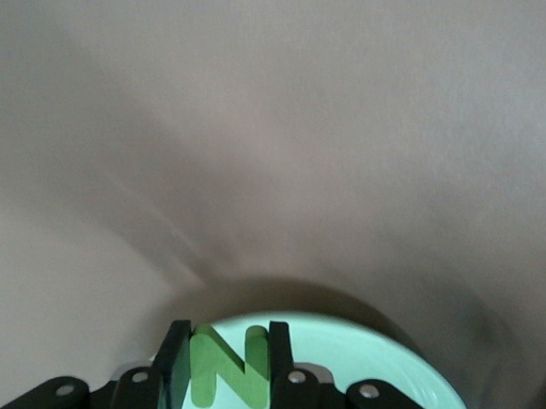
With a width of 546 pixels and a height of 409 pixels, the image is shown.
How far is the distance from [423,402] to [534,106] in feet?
0.511

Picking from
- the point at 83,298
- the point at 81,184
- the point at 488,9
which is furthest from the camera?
the point at 83,298

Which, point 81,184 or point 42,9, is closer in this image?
point 42,9

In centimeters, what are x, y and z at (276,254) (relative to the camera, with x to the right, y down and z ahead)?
(0.1, 2.6, 21.2)

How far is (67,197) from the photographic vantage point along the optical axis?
205 mm

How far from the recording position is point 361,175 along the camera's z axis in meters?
0.197

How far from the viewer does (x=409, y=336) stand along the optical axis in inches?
8.89

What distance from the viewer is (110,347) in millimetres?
236

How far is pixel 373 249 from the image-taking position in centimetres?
20.9

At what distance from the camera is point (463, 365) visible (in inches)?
9.10

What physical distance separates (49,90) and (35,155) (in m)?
0.034

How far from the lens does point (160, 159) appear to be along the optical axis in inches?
7.77

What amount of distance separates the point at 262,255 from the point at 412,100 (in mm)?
102

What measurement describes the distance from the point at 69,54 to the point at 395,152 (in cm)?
15.5

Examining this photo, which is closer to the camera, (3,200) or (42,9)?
(42,9)

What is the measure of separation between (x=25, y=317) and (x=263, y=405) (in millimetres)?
158

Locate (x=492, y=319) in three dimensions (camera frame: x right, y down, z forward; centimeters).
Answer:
(11.5, 6.0, 22.1)

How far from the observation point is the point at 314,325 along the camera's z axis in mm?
200

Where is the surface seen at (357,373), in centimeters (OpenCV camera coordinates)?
(4.5, 9.1, 22.4)

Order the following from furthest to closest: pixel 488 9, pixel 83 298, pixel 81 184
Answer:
1. pixel 83 298
2. pixel 81 184
3. pixel 488 9

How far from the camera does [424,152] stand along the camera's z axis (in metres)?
0.192

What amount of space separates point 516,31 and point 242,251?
15.6cm
